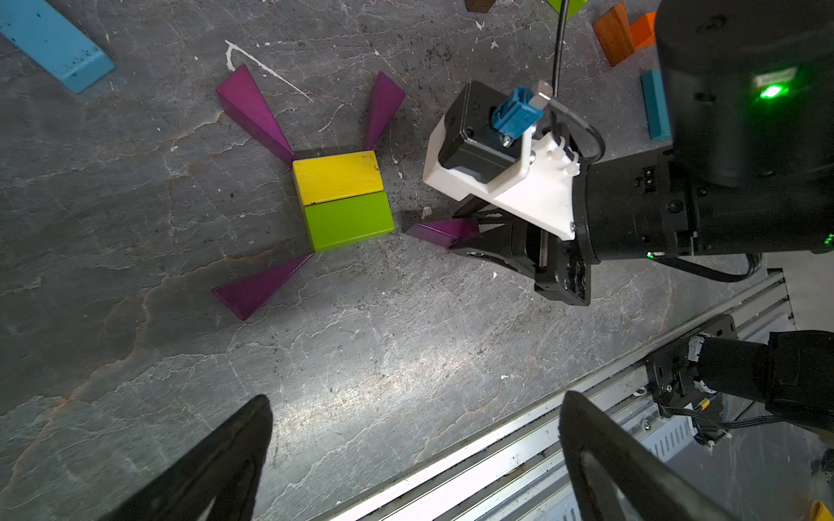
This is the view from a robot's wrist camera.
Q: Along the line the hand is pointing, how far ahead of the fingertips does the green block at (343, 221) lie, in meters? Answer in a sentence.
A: Looking down the gripper's axis, the fingertips are behind the green block at (343, 221) by 0.130 m.
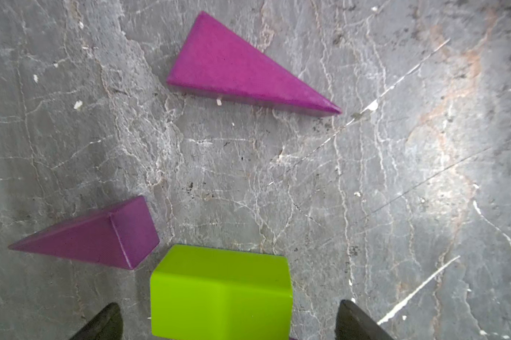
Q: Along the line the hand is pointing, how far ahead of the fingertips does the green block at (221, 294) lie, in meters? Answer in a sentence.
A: Looking down the gripper's axis, the fingertips are behind the green block at (221, 294) by 0.008 m.
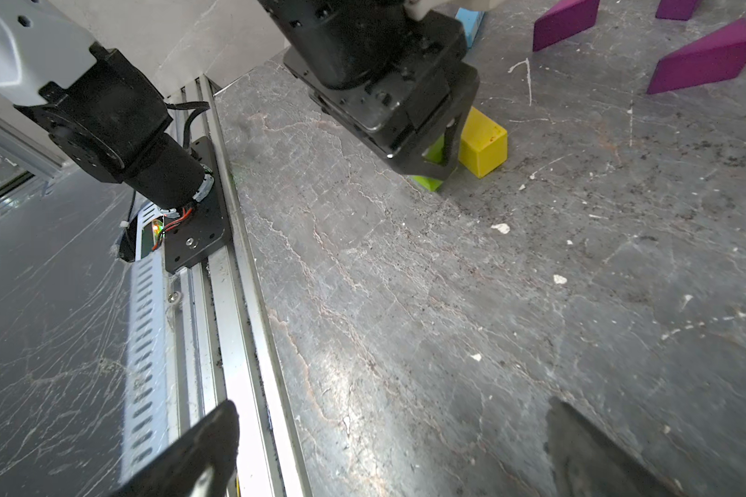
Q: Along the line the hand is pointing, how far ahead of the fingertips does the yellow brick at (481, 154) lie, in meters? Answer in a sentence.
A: Looking down the gripper's axis, the fingertips are behind the yellow brick at (481, 154) by 0.179 m.
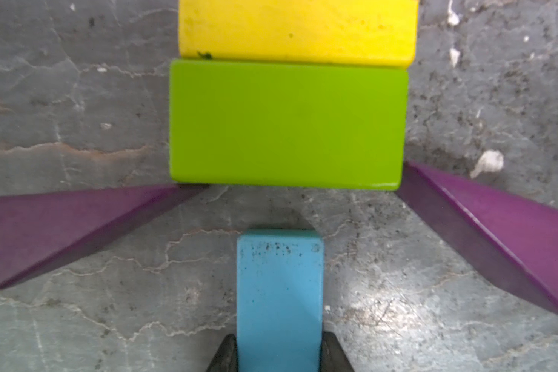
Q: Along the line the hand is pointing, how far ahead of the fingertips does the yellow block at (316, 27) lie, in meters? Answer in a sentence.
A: Looking down the gripper's axis, the fingertips are behind the yellow block at (316, 27) by 0.012 m.
